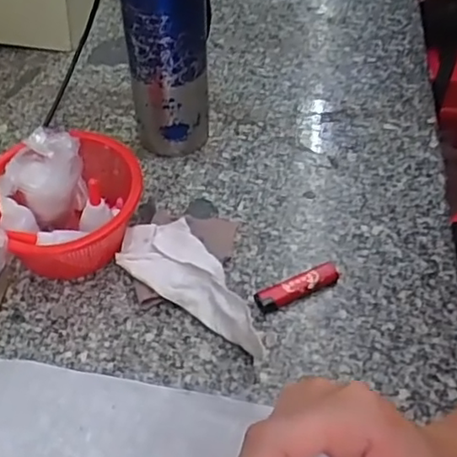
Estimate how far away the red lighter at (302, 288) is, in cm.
53.6
